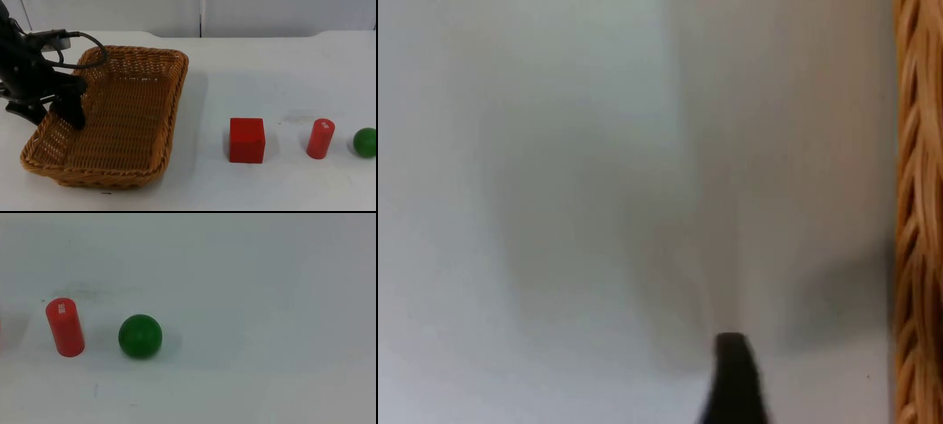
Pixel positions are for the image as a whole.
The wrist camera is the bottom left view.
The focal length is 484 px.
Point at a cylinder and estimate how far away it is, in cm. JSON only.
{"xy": [65, 327], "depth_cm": 45.6}
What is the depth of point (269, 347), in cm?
48.8
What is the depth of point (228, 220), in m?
0.626
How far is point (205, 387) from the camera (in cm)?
46.0
